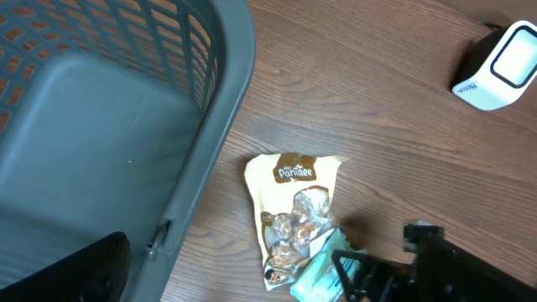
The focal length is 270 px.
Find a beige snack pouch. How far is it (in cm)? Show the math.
Pixel: (289, 177)
Opposite edges: (292, 152), (311, 257)
Apparent size = √((311 − 292)² + (257 − 152)²) = 107 px
Real size ≈ 16.5 cm
Depth = focal length × real size / apparent size = 270 × 16.5 / 107 = 41.6 cm
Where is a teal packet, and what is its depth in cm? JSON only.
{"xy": [317, 288], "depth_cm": 41.1}
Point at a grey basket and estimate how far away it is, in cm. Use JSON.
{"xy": [126, 70], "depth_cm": 38.7}
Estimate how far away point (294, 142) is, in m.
0.450
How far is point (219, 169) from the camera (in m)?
0.428
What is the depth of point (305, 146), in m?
0.453
